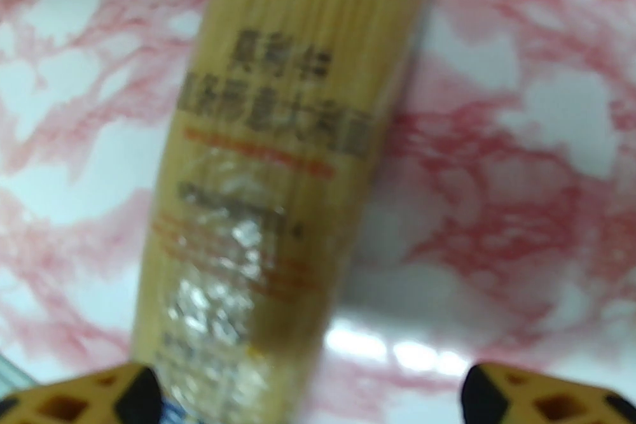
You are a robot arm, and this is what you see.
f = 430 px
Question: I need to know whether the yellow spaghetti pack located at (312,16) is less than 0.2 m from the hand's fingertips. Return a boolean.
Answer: True

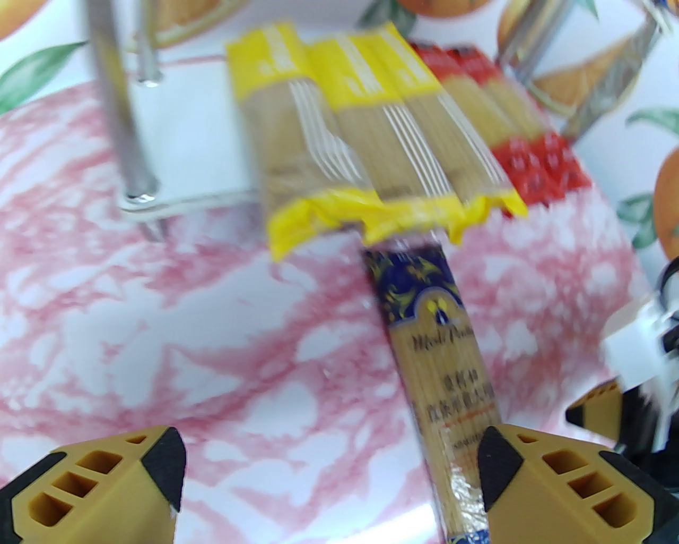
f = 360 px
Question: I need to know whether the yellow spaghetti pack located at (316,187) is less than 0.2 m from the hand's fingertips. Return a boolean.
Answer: True

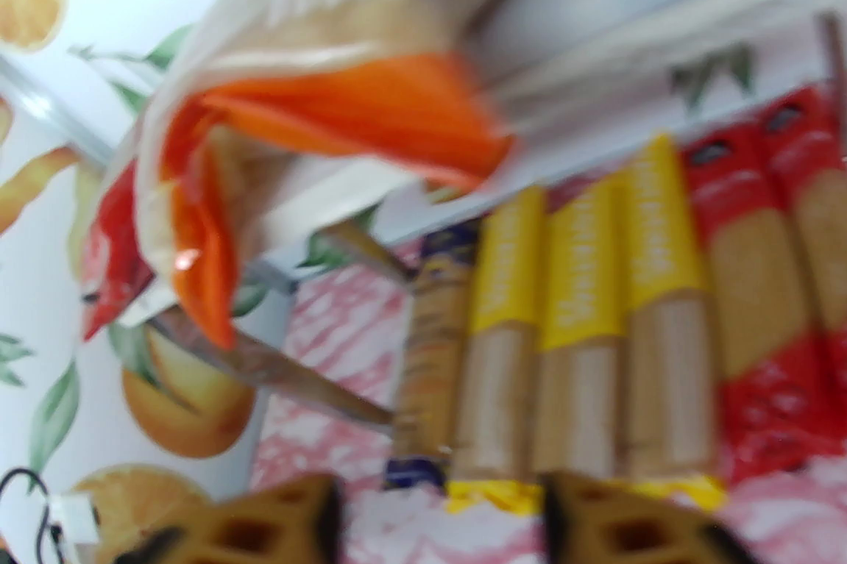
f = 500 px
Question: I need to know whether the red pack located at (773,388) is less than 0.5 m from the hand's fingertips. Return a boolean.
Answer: True

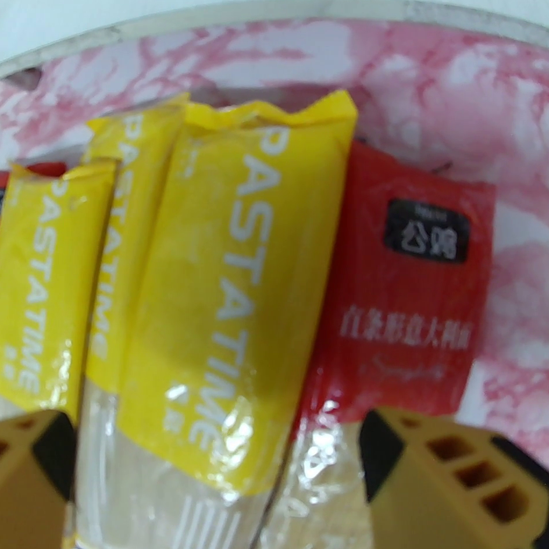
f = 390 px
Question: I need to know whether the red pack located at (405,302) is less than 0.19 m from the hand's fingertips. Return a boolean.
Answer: True

